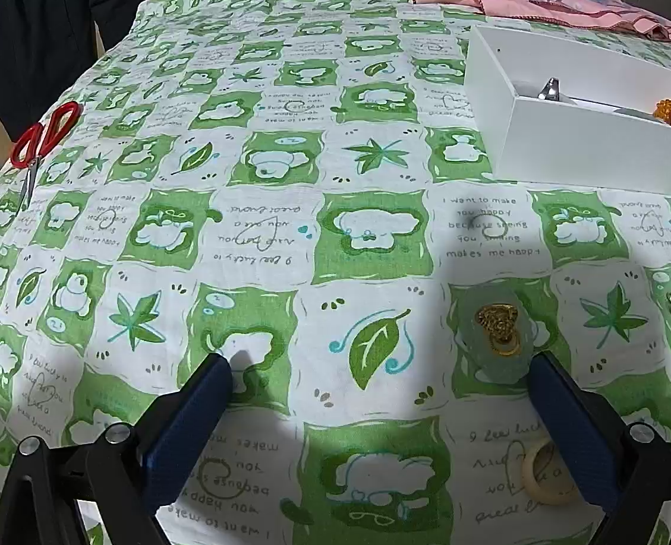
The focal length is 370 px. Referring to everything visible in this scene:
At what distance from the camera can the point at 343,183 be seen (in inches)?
6.29

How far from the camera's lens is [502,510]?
0.082 m

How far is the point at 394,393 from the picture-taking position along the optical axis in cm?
10.8

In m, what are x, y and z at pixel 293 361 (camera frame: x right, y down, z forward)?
(-0.014, 0.029, 0.118)

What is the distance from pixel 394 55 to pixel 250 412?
0.815 feet

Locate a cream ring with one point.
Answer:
(548, 468)

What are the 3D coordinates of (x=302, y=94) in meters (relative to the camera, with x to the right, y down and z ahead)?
(-0.023, -0.111, 0.210)

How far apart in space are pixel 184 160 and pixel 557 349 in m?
0.199

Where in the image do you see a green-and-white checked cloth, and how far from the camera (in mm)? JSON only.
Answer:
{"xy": [272, 231], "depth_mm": 149}

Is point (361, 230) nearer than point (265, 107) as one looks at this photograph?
Yes

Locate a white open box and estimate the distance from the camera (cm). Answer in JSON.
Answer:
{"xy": [611, 148], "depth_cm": 12.6}

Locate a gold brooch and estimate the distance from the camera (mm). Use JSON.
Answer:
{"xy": [498, 326], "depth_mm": 116}

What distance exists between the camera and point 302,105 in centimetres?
20.2

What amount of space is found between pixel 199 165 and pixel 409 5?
0.291 m

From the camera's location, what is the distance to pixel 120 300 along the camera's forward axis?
13.8 centimetres

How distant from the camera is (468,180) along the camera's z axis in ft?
0.510

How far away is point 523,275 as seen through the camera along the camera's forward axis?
0.126 metres

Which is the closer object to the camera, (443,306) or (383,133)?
(443,306)

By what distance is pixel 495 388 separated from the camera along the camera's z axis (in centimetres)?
10.5

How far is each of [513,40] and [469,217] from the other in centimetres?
13.2

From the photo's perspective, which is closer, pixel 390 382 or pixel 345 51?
pixel 390 382
